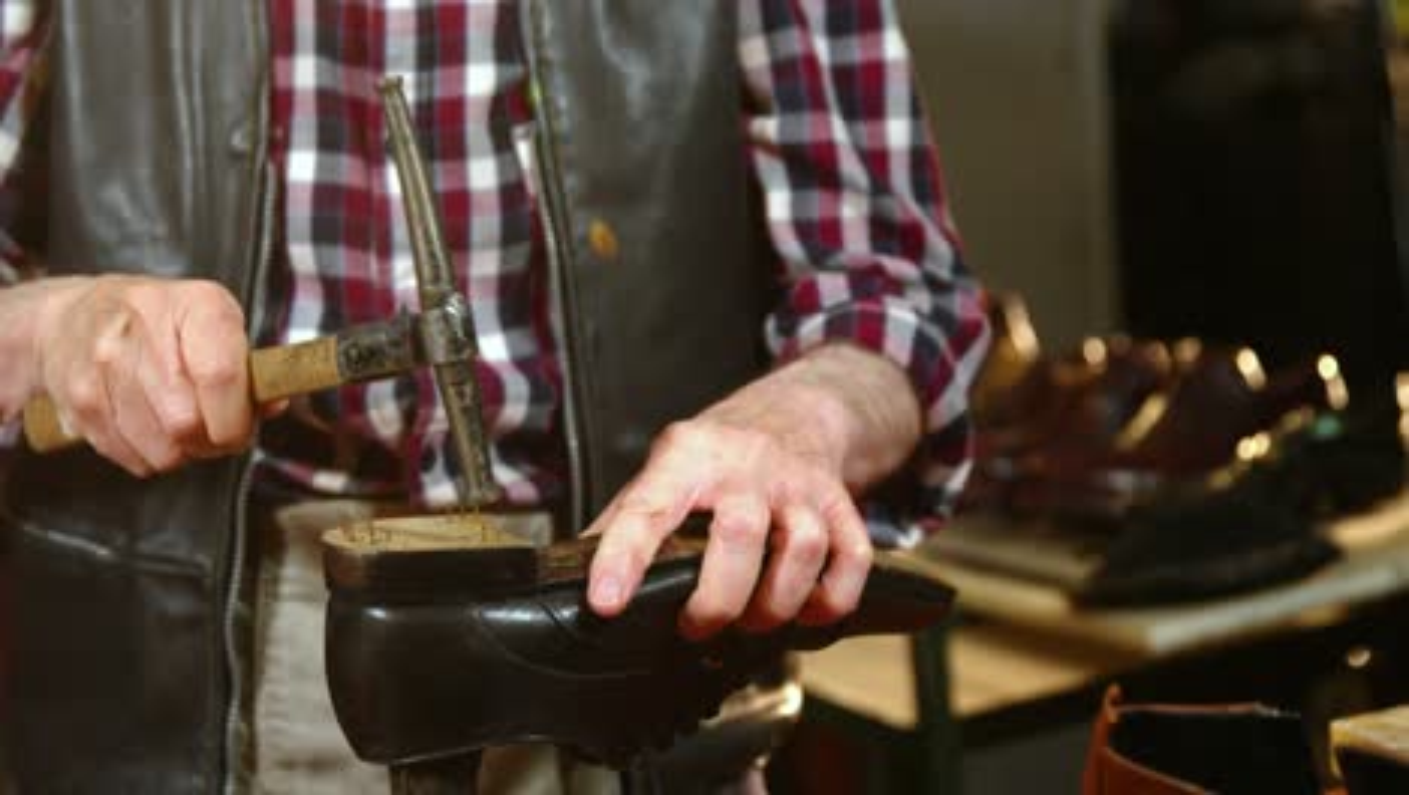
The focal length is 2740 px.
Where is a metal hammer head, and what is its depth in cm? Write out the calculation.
Position in the image: (441, 308)
Endpoints: (389, 79), (483, 504)
Size in pixels = sqrt((483 - 389)^2 + (504 - 79)^2) = 435 px
Physical size: about 18.9 cm
Distance from the camera = focal length * physical size / size in pixels = 2740 * 18.9 / 435 = 119.0 cm
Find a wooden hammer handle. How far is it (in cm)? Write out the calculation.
Position in the image: (263, 386)
Endpoints: (25, 432), (335, 359)
Size in pixels = sqrt((335 - 25)^2 + (432 - 359)^2) = 318 px
Physical size: about 14.1 cm
Distance from the camera = focal length * physical size / size in pixels = 2740 * 14.1 / 318 = 121.5 cm
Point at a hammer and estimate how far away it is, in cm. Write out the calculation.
Position in the image: (374, 338)
Endpoints: (31, 447), (459, 296)
Size in pixels = sqrt((459 - 31)^2 + (447 - 296)^2) = 454 px
Physical size: about 19.6 cm
Distance from the camera = focal length * physical size / size in pixels = 2740 * 19.6 / 454 = 118.3 cm
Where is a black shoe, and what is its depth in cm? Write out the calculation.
Position in the image: (546, 645)
Endpoints: (329, 645), (943, 615)
Size in pixels = sqrt((943 - 329)^2 + (645 - 615)^2) = 615 px
Physical size: about 25.4 cm
Distance from the camera = focal length * physical size / size in pixels = 2740 * 25.4 / 615 = 113.2 cm
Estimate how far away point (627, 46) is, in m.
1.444
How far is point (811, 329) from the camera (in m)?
1.451
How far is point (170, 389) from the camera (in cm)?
121.7
